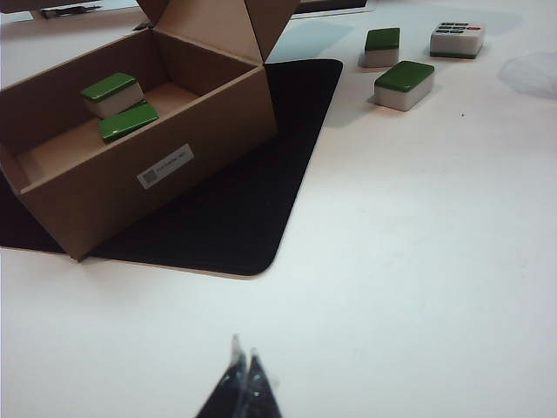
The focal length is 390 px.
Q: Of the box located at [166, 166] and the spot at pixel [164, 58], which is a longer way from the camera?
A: spot at pixel [164, 58]
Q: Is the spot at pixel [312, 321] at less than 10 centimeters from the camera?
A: no
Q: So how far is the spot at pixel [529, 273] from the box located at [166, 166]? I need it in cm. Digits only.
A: 22.9
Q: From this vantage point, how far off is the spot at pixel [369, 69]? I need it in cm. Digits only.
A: 40.1
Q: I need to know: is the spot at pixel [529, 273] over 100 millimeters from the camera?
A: yes
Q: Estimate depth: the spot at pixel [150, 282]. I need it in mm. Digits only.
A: 246
